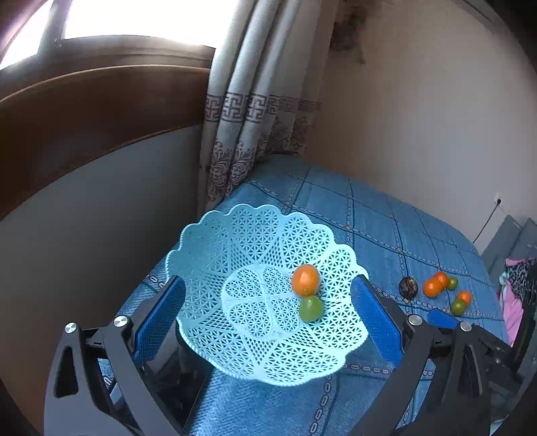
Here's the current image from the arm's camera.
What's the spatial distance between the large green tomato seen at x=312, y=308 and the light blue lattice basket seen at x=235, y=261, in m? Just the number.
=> 0.110
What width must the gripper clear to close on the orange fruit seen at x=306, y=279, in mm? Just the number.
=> 33
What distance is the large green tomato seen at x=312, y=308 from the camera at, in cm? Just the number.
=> 20.3
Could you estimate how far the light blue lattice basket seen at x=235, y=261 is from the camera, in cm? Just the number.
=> 25.4
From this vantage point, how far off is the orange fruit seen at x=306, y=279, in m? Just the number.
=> 0.220
